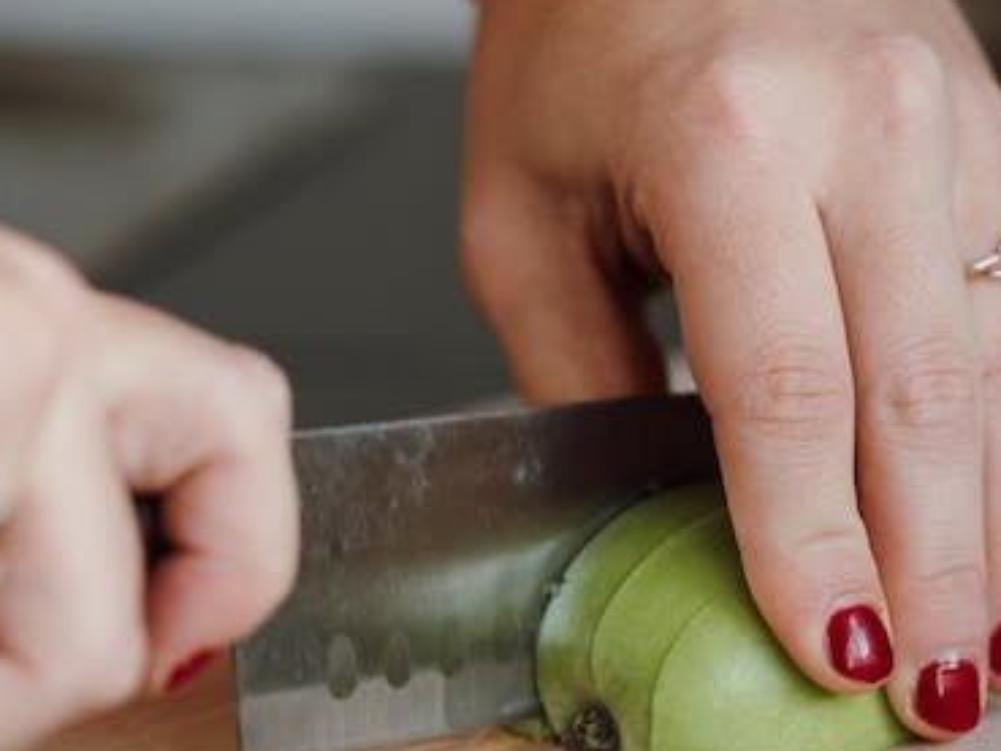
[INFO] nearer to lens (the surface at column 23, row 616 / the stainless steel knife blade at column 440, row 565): the surface at column 23, row 616
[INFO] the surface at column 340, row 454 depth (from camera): 0.72 m
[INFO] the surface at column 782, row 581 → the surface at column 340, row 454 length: 0.07 m
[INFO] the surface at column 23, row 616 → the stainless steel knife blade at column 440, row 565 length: 0.12 m
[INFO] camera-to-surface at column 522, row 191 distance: 0.80 m
